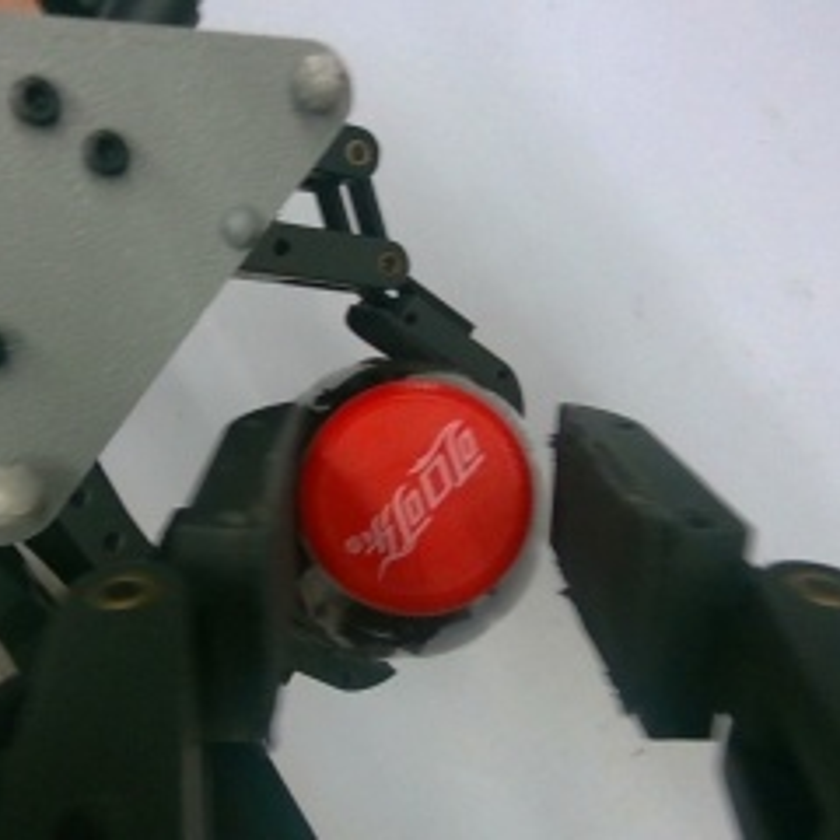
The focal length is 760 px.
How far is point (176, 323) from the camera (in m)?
0.107
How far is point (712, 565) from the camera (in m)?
0.075
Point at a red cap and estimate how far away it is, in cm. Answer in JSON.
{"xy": [418, 474], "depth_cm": 9.5}
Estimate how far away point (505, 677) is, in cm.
29.3
